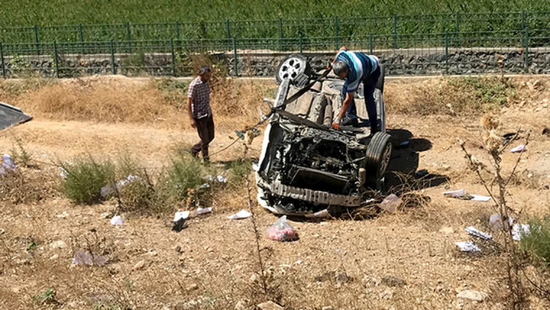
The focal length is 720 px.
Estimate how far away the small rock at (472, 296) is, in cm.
671.5
